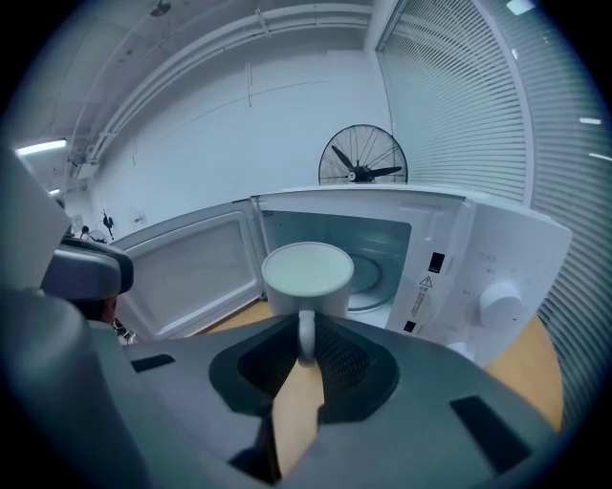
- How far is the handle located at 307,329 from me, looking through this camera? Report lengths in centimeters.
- 9.7cm
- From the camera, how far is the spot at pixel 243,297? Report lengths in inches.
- 12.7in
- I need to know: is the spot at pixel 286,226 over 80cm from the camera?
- No
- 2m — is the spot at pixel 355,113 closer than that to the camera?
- Yes
